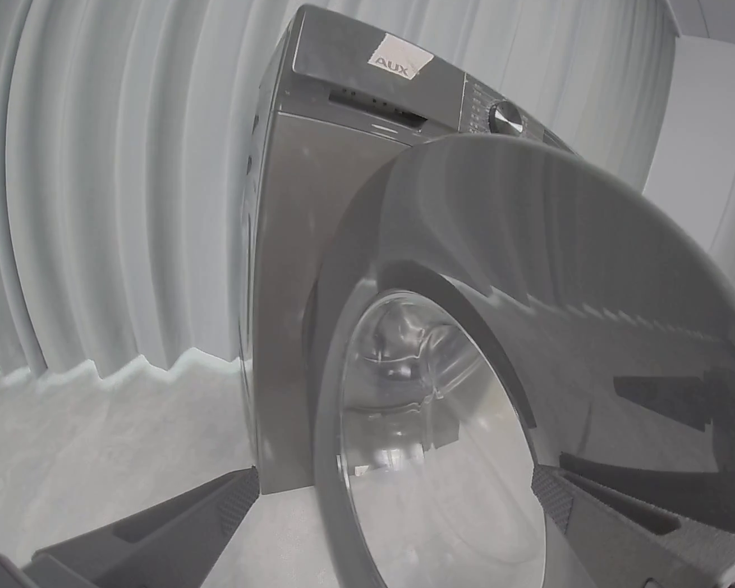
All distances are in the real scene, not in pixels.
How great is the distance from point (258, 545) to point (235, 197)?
0.814 metres

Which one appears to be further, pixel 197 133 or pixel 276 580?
pixel 197 133

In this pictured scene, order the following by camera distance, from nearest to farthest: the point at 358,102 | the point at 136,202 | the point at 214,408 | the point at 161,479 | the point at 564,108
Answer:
1. the point at 358,102
2. the point at 161,479
3. the point at 136,202
4. the point at 214,408
5. the point at 564,108

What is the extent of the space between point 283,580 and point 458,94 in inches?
33.57

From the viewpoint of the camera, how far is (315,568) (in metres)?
0.428

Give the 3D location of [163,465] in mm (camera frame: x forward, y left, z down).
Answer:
(548, 500, 395)

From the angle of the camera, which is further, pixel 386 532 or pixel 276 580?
pixel 386 532

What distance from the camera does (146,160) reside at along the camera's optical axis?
1.920ft

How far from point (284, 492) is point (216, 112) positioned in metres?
0.930

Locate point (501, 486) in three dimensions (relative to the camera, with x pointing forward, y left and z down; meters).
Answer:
(0.677, -0.381, 0.549)

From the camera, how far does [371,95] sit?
0.941 feet

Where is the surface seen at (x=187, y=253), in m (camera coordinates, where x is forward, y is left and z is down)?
(0.770, 0.515, -0.125)

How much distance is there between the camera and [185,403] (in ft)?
2.426

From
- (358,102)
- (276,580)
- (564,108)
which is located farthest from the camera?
(564,108)

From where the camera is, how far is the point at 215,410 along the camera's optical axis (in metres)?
0.747

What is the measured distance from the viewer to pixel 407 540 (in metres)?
0.513

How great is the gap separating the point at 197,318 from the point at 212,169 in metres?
0.454

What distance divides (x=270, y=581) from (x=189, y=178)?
0.943 meters

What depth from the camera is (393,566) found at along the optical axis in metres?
0.454

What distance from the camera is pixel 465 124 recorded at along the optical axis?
344 mm

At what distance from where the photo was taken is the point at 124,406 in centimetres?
65.9

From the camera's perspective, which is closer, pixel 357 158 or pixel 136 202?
pixel 357 158

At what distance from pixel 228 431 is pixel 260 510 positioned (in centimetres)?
24.6
